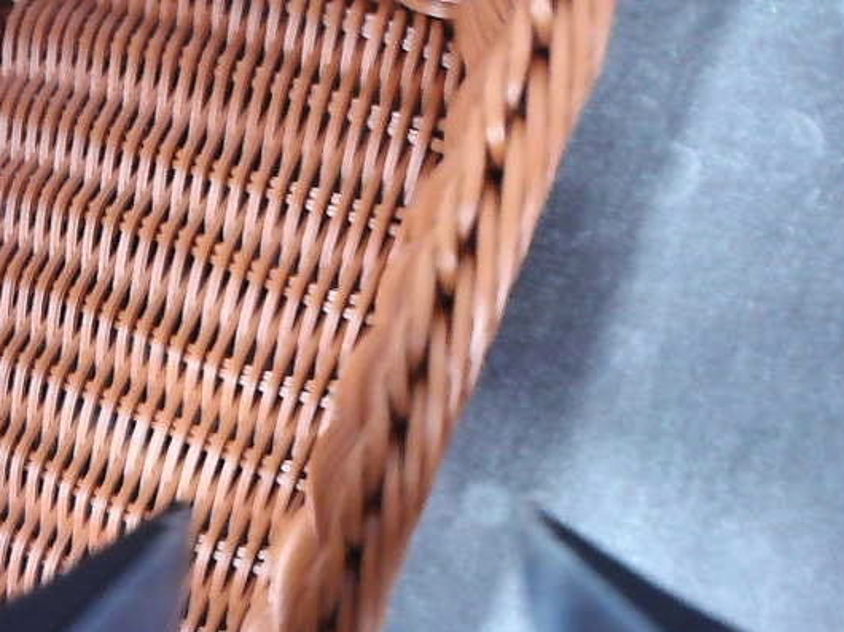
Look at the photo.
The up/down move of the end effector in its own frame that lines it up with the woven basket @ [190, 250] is 3.6 centimetres up.
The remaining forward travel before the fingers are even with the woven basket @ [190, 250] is 7.3 centimetres.
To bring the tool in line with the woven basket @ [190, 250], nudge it left.
